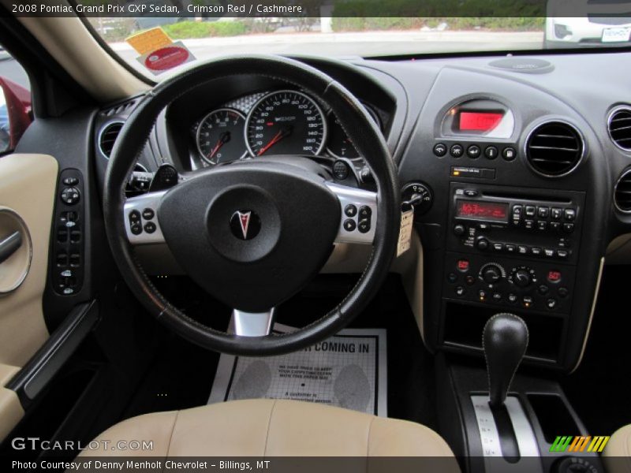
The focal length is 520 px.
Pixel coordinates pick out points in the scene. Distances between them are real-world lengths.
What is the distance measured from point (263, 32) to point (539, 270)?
943 millimetres

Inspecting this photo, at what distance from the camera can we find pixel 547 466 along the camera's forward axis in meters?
1.13

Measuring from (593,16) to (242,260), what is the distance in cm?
118

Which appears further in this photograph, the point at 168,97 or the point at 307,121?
the point at 307,121

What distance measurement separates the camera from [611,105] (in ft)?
4.07

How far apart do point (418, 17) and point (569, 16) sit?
1.33ft

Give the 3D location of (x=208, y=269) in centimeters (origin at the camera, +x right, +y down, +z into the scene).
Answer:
(-21, 6, 103)

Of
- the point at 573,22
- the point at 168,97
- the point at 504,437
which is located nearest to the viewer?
the point at 168,97

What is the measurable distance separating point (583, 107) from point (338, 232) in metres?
0.69

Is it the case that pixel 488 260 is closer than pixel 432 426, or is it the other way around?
pixel 488 260

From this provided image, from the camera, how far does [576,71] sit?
1.39 meters

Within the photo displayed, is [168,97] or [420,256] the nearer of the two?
[168,97]

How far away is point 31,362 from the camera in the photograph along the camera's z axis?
47.7 inches

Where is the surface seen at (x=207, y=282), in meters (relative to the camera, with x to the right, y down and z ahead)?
(-0.22, 0.09, 1.05)

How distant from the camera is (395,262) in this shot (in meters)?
1.54

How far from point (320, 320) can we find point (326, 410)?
0.78 feet

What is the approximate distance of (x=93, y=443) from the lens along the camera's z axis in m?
1.08

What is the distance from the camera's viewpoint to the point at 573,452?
3.71 ft

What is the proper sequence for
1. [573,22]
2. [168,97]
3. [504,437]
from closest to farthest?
[168,97]
[504,437]
[573,22]

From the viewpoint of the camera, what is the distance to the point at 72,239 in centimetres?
138

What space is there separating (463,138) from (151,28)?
2.81ft

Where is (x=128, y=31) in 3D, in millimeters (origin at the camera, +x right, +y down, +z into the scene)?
(-500, -551, 1400)

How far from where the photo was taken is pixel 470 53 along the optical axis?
153cm
